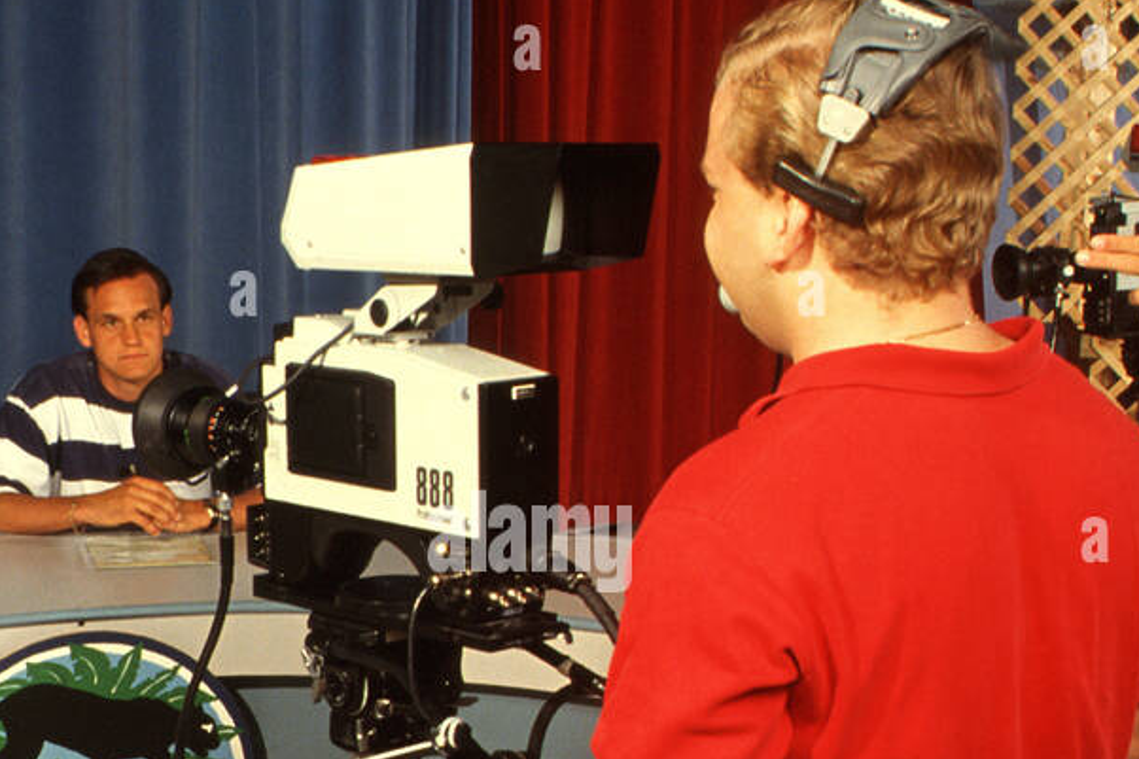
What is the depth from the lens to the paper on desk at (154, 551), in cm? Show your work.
Opposite edges: (81, 553), (213, 547)
Physical span across the line of sight ≈ 19.3 cm
Span in pixels = √((213 - 81)² + (553 - 547)²) = 132 px
Focal length ≈ 1920 px
Depth = focal length · physical span / span in pixels = 1920 · 19.3 / 132 = 280.7 cm
